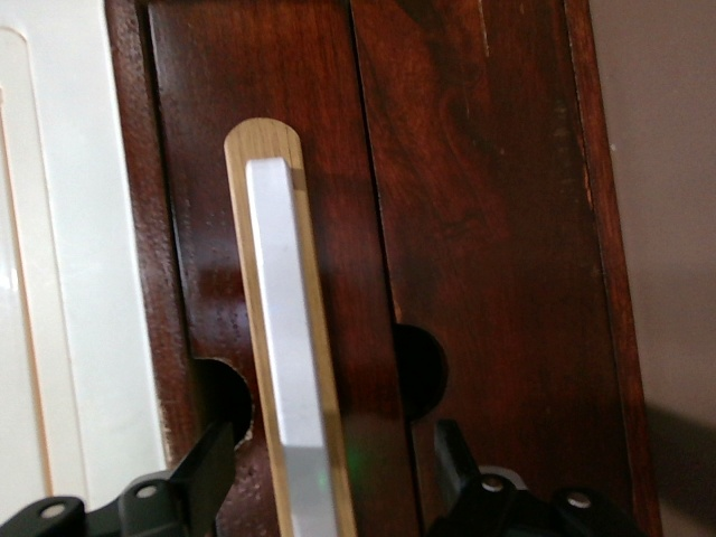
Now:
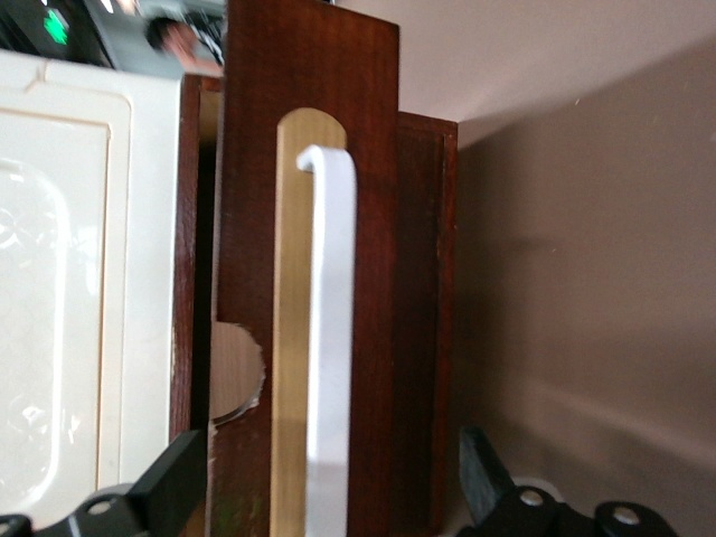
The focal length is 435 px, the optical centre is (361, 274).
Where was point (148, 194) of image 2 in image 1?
[80, 182]
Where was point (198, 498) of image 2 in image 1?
on the gripper
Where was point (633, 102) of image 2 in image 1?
out of view
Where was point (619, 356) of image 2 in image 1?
out of view
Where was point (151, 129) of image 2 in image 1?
[66, 73]
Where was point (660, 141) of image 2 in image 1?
out of view
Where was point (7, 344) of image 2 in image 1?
out of view
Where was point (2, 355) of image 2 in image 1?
out of view
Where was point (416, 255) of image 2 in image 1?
[551, 208]
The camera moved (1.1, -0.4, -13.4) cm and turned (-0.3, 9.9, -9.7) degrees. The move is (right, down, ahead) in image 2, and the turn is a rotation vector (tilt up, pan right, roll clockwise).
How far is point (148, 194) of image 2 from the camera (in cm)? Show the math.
Same point in image 1: (80, 182)
Lens distortion: small
Without the rotation = (80, 182) rotated by (0.3, -9.9, 9.7) degrees = (-17, 107)
Disparity in x = -17 − 148 = -165 px
Pixels from centre = -17 − 361 = -378 px
Depth = (focal length × move right − pixels from centre × move ahead) / disparity = (435 × 1.1 − (-378) × (-13.4)) / (-165) = (478.5 − 5065.2) / (-165) = -4586.7 / (-165) = 27.8 cm
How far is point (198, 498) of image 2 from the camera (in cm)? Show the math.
Same point in image 1: it moves with the camera, so can't triangulate
Estimated depth ≈ 13.9 cm
